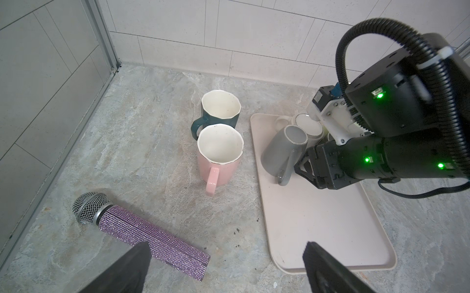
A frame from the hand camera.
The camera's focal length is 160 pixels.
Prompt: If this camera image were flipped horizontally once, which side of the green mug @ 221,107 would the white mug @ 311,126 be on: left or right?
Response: left

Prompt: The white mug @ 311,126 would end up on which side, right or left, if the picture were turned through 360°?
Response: right

